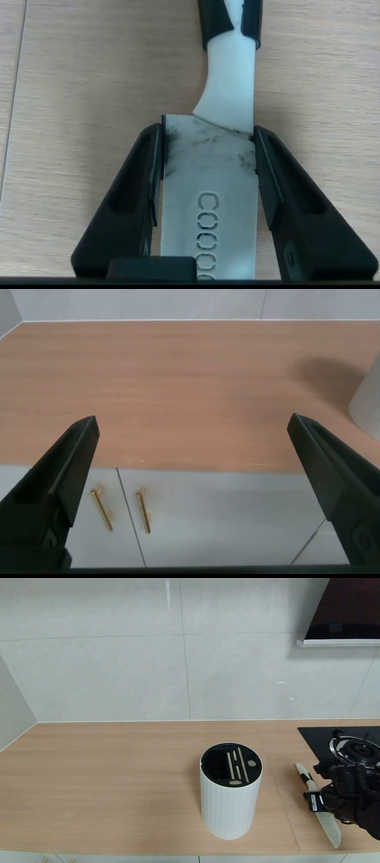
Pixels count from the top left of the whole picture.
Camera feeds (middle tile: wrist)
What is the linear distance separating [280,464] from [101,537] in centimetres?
49.9

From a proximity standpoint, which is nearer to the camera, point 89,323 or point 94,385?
point 94,385

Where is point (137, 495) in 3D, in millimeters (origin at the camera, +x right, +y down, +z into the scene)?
(-96, 115, 460)

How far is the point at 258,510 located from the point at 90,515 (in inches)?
14.36

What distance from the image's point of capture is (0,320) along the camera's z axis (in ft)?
2.448

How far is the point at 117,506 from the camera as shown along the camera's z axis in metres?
0.530

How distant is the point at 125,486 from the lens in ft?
1.549

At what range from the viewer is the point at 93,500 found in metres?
0.507

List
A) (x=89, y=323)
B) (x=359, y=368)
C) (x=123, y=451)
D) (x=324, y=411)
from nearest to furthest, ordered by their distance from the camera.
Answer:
(x=123, y=451) → (x=324, y=411) → (x=359, y=368) → (x=89, y=323)

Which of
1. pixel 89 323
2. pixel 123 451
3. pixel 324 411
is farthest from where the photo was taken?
pixel 89 323

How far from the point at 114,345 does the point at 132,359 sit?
104 mm

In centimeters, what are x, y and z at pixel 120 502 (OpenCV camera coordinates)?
(-14.4, 14.5, 51.9)

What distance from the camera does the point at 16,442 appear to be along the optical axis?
16.87 inches

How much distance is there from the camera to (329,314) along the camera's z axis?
85.6 cm

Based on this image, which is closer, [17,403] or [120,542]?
[17,403]

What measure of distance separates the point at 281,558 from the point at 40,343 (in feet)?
3.047

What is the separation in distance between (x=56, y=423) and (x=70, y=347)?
33.8 centimetres

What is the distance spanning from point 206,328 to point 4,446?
0.649 meters

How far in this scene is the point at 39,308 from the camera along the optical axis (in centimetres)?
82.0

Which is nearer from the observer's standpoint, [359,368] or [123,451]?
[123,451]

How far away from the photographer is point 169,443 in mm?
434

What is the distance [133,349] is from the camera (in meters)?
0.699

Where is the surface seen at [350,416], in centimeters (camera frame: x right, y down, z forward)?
(30.0, -2.8, 49.9)
